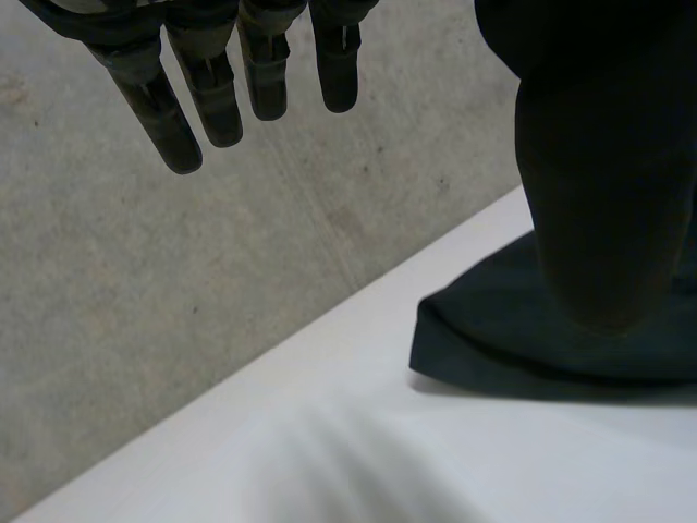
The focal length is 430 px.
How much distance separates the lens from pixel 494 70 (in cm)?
72.6

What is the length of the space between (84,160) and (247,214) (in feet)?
0.65

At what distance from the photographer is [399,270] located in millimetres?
632

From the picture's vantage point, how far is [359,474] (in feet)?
0.88

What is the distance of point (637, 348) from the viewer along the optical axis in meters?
0.23

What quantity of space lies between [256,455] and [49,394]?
1.013ft

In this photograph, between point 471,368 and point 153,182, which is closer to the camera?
point 471,368

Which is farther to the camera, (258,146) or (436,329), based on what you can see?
(258,146)

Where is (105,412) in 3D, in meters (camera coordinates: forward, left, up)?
(0.515, 0.297, -0.179)

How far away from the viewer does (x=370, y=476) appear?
0.26 metres

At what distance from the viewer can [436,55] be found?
67.9cm

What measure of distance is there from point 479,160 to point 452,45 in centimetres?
19.1

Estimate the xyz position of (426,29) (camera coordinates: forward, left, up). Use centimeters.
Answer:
(67.0, -12.1, 37.1)

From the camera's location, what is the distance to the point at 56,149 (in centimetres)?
48.5

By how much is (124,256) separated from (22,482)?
279 millimetres

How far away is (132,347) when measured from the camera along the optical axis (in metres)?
0.52

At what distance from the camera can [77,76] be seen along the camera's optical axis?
490mm

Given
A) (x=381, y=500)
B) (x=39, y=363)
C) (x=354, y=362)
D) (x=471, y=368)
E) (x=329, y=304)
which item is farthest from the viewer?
(x=329, y=304)

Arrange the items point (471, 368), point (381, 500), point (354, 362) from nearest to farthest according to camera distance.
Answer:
1. point (381, 500)
2. point (471, 368)
3. point (354, 362)

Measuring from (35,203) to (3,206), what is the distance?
0.096ft

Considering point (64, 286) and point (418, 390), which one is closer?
point (418, 390)

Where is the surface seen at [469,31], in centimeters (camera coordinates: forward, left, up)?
(70.3, -19.9, 38.8)

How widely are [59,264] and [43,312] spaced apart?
0.189 feet
